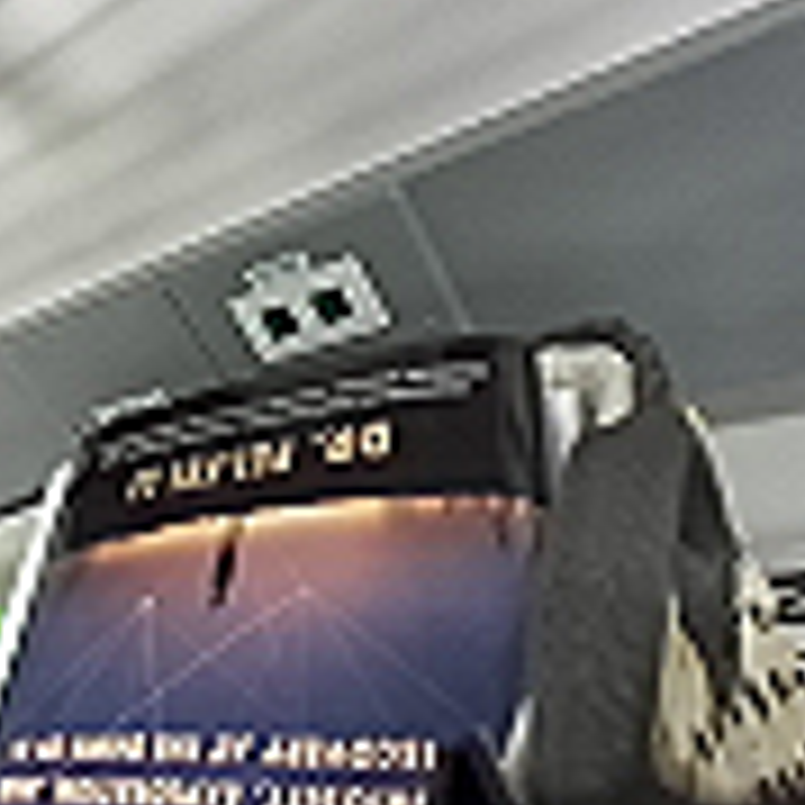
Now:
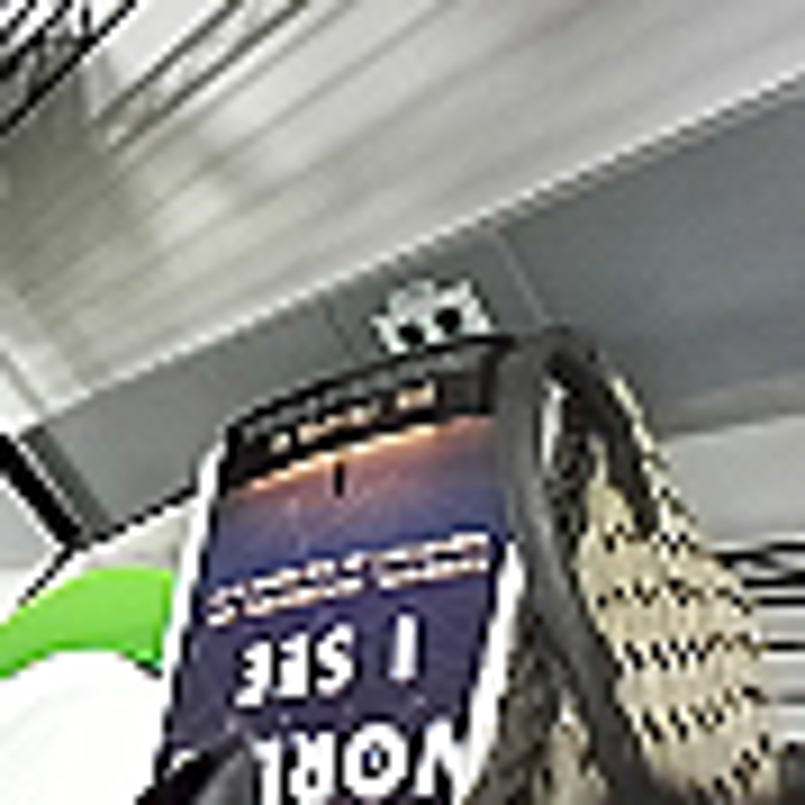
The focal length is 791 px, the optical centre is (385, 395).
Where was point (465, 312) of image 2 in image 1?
[350, 293]
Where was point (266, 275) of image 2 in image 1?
[84, 237]
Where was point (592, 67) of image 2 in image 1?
out of view
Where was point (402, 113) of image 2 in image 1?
[262, 17]
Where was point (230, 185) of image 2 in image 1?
[28, 112]
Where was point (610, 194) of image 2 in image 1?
[550, 135]
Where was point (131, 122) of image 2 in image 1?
out of view
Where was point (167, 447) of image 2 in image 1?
out of view
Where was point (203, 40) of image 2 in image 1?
out of view
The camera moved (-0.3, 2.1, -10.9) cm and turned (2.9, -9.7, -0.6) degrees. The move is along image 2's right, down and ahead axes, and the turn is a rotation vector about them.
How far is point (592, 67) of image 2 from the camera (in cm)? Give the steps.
In image 1: out of view, so can't triangulate
Estimated depth ≈ 37.7 cm
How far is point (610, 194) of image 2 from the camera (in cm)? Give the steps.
In image 1: (550, 135)
Lens distortion: small
With the camera's turn undone = (550, 135) rotated by (-2.9, 9.7, 0.6) degrees = (695, 169)
Disparity in x = 695 - 610 = 85 px
Pixels from centre = 695 - 385 = 310 px
Depth = (focal length × move right - pixels from centre × move ahead) / disparity = (791 × (-0.3) - 310 × (-10.9)) / 85 = (-237.3 - (-3379)) / 85 = 3141.7 / 85 = 37.0 cm
